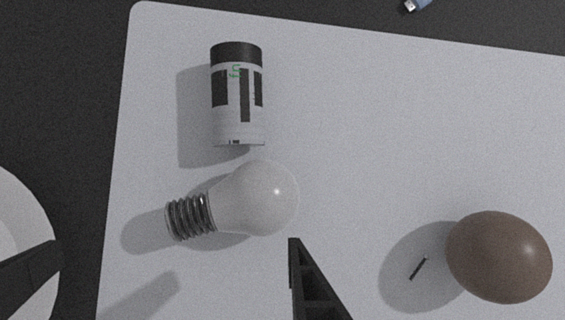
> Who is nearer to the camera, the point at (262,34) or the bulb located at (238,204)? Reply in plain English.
the bulb located at (238,204)
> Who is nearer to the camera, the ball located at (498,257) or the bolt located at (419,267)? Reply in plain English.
the ball
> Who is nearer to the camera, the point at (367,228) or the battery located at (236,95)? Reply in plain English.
the battery located at (236,95)
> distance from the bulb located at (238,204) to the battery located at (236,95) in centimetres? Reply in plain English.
They're about 6.3cm apart.
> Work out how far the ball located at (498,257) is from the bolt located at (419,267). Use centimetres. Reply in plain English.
It's about 5.6cm.
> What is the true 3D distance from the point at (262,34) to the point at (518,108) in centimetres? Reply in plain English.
Best guess: 19.6cm.
